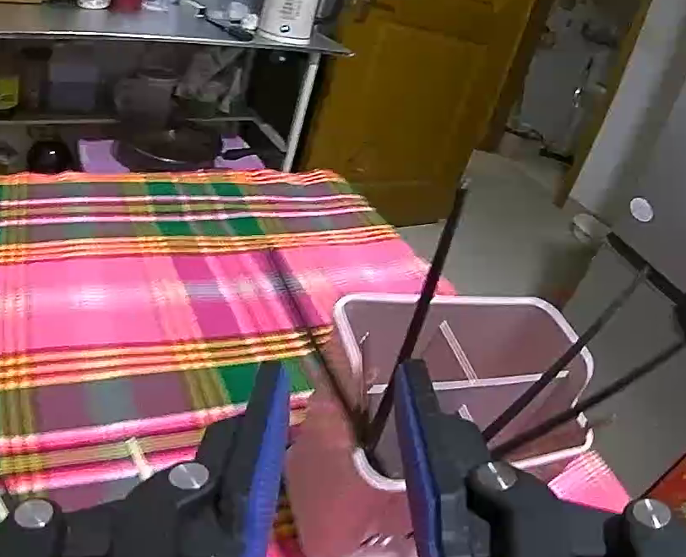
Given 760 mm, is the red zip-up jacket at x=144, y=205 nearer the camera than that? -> I don't see a red zip-up jacket.
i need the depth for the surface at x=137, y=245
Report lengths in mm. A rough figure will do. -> Looks like 465 mm.
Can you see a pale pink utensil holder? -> yep
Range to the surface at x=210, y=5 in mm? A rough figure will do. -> I'd estimate 1329 mm.
